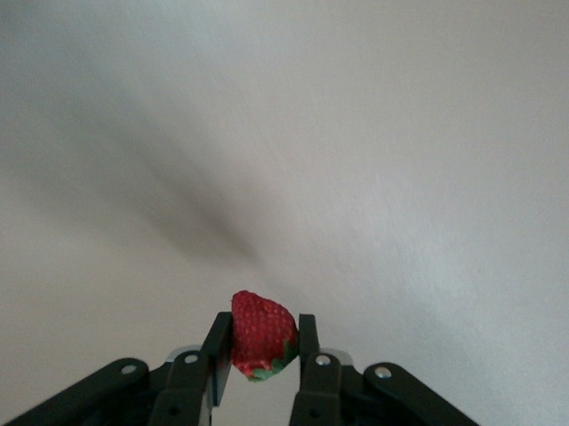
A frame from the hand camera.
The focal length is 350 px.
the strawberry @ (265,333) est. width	2.7cm
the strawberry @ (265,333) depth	13.7cm
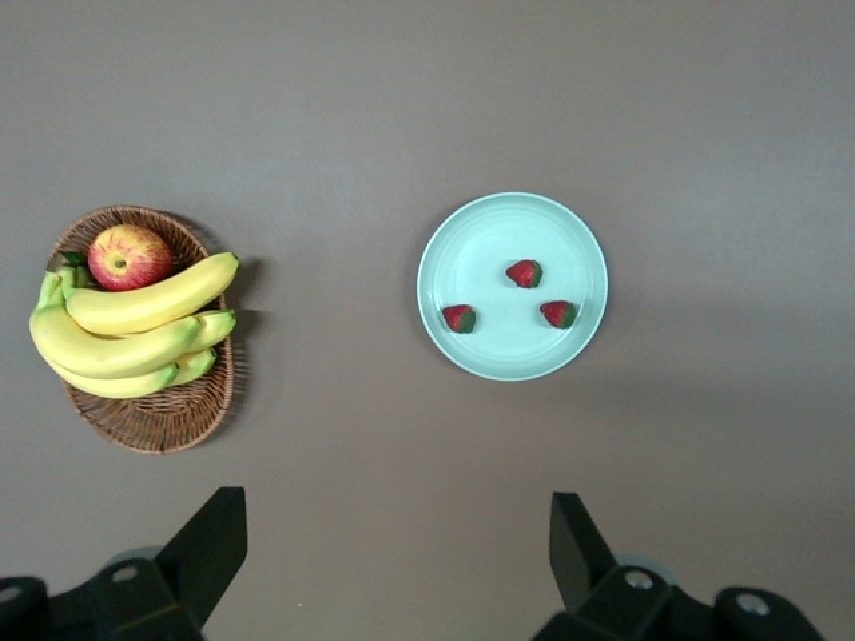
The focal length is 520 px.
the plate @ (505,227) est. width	19.9cm
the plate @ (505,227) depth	55.2cm
